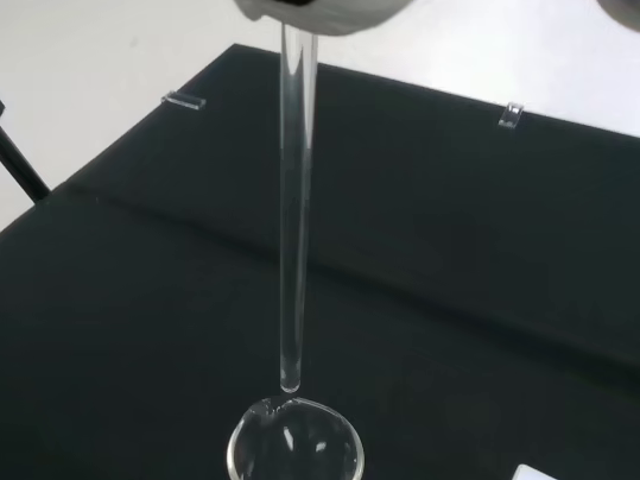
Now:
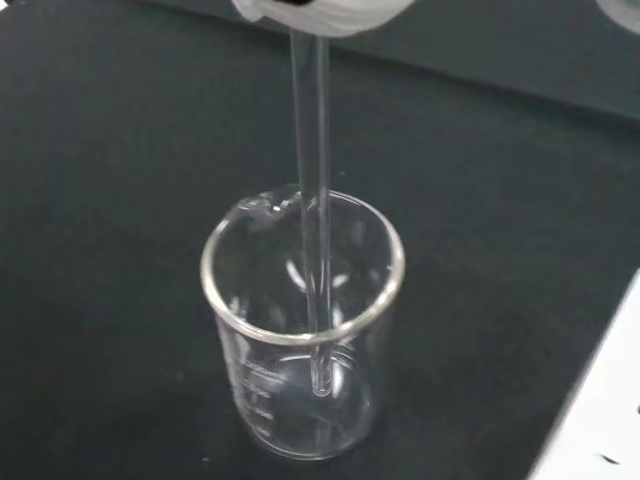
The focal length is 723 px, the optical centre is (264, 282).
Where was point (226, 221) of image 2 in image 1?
[242, 420]
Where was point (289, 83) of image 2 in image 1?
[270, 288]
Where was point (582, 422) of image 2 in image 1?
out of view
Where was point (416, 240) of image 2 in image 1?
[369, 423]
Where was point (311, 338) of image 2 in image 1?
out of view
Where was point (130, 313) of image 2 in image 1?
[149, 476]
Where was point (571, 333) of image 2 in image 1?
out of view
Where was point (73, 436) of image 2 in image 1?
out of view
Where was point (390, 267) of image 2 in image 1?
[356, 462]
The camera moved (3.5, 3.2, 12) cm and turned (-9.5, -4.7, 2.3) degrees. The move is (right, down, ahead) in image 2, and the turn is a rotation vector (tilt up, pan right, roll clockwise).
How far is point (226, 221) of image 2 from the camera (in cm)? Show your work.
In image 1: (242, 420)
Lens distortion: small
Without the rotation = (242, 420) rotated by (9.5, 4.7, -2.3) degrees = (304, 298)
Parallax in x = 304 − 226 = 78 px
Pixels from centre = 304 − 264 = 40 px
Depth = (focal length × move right − pixels from centre × move ahead) / parallax = (723 × 3.5 − 40 × 12) / 78 = (2530.5 − 480) / 78 = 2050.5 / 78 = 26.3 cm
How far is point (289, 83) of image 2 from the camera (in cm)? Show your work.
In image 1: (270, 288)
Lens distortion: small
Without the rotation = (270, 288) rotated by (9.5, 4.7, -2.3) degrees = (328, 165)
Parallax in y = 165 − 83 = 82 px
Pixels from centre = 165 − 282 = -117 px
Depth = (focal length × move down − pixels from centre × move ahead) / parallax = (723 × 3.2 − (-117) × 12) / 82 = (2313.6 − (-1404)) / 82 = 3717.6 / 82 = 45.3 cm
